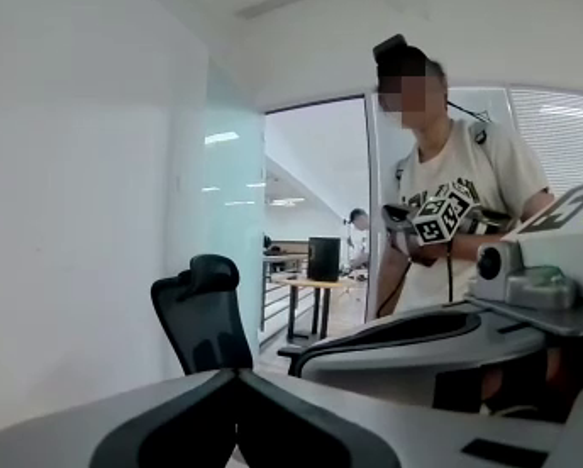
Seen from the camera, of the spot at pixel <202, 234> and the spot at pixel <260, 124> the further one is the spot at pixel <260, 124>.
Seen from the camera, of the spot at pixel <266, 114> and the spot at pixel <97, 336> the further one is the spot at pixel <266, 114>.
Seen from the camera, of the spot at pixel <241, 156> and the spot at pixel <161, 16> the further one is the spot at pixel <241, 156>.
From where the picture was taken, the spot at pixel <163, 33> is about 1.23 m away.
